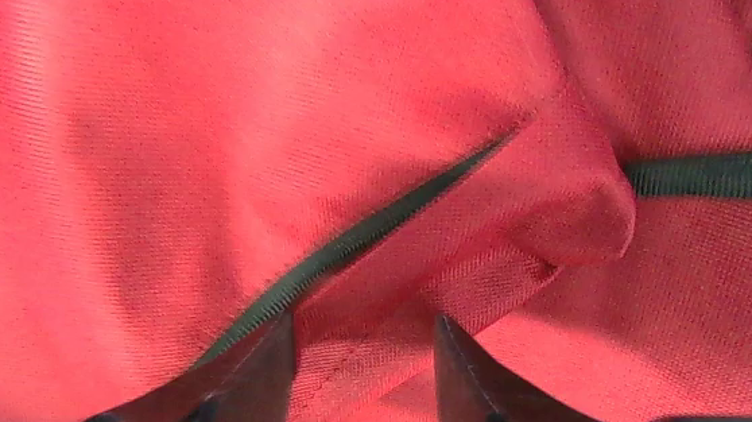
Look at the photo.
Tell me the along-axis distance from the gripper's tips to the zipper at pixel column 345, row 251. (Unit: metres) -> 0.012 metres.
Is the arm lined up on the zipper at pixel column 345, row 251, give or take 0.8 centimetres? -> No.
